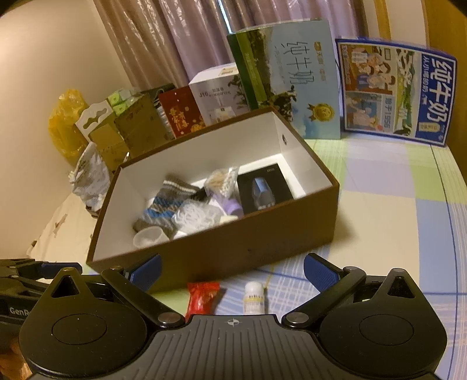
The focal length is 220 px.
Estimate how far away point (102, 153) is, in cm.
110.5
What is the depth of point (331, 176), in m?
0.23
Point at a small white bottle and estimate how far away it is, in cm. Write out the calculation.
Position in the image: (255, 298)
Opposite edges: (243, 297), (264, 297)
Apparent size = 264 - 243 = 21 px
Real size ≈ 2.6 cm
Distance from the camera = focal length * real size / apparent size = 220 * 2.6 / 21 = 27.2 cm
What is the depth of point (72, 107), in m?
1.09
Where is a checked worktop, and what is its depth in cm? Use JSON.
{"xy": [379, 210], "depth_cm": 30.1}
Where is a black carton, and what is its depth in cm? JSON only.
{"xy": [264, 187], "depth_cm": 34.9}
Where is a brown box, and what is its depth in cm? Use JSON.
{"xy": [233, 248], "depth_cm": 26.0}
